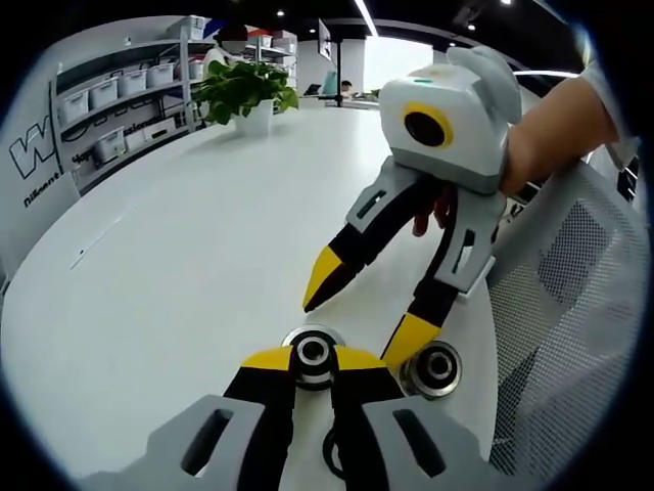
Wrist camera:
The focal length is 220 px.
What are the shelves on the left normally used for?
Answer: Storing boxes and supplies
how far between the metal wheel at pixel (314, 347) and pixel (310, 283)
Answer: 1.8 inches
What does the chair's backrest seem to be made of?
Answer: Grey mesh fabric
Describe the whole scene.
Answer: A wide-angle view shows a white table in an office or lab, with round metal parts near the front and a potted plant farther back. A gripper with yellow-tipped jaws reaches in from the bottom edge, while a person's hand holds a similar one on the right. Shelves with bins and other people are visible in the background.
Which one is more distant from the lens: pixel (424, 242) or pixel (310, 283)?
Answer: pixel (424, 242)
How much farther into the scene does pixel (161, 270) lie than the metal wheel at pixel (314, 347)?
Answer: 2.5 inches
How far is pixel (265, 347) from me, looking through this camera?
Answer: 5.6 inches
